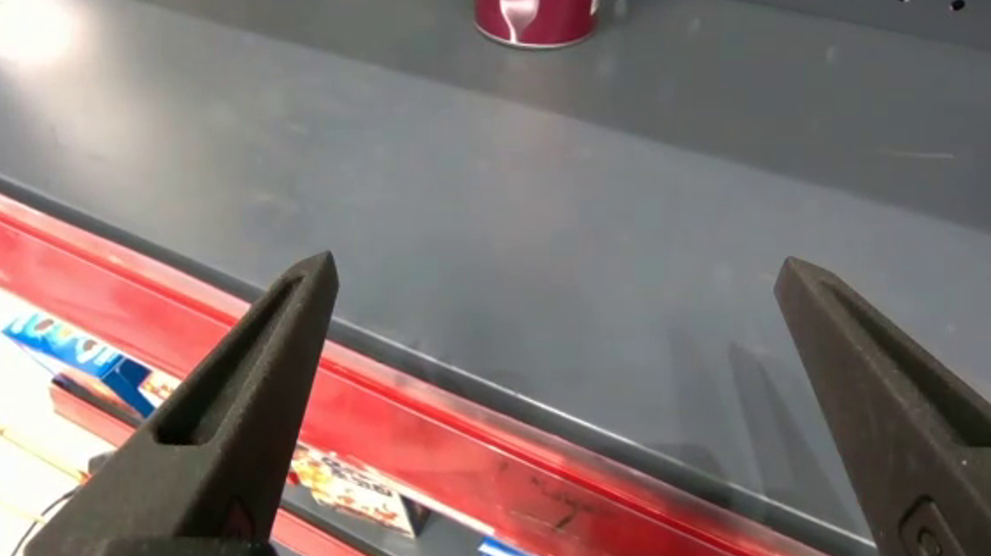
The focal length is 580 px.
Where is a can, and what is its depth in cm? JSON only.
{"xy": [535, 9], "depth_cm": 27.1}
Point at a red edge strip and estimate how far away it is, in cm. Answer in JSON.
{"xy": [649, 542], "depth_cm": 15.1}
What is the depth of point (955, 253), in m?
0.195
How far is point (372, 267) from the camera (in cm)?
18.8
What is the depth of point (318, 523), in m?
0.512
